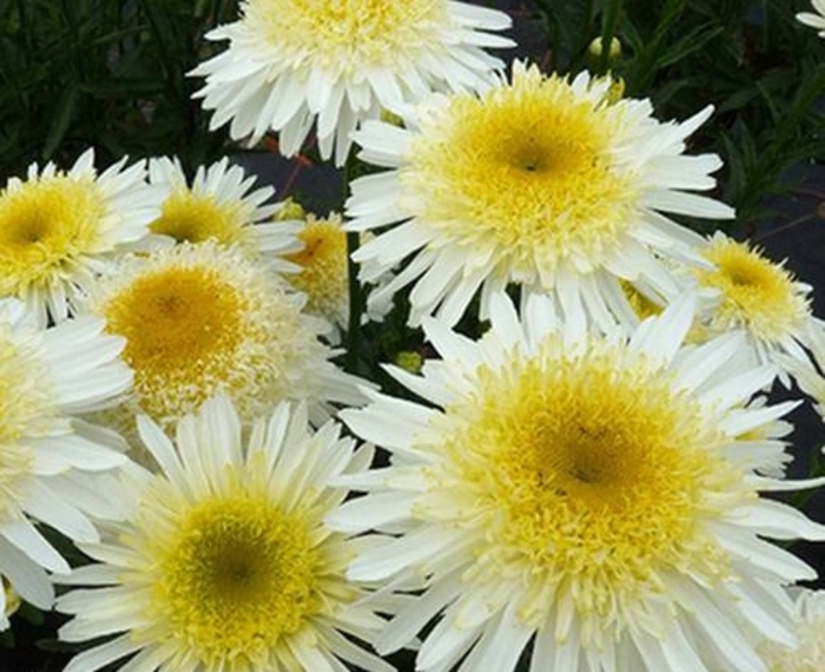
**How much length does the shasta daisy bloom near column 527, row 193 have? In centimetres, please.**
8.1

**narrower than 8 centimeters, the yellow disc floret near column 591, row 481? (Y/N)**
Y.

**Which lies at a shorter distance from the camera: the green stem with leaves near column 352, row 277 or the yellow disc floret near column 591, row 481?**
yellow disc floret

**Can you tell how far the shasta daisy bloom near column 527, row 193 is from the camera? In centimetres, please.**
39.9

